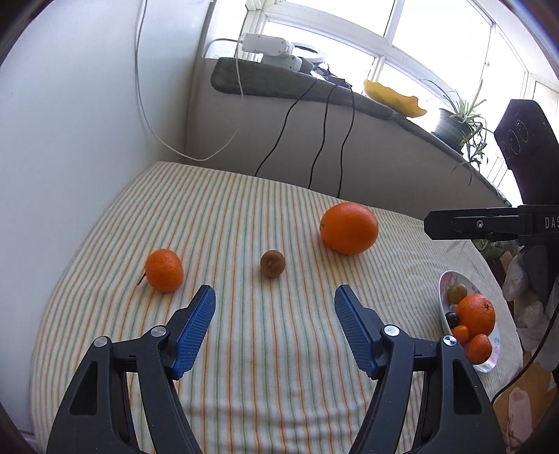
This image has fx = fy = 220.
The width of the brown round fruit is 1.0 inches.
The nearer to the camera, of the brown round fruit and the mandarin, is the mandarin.
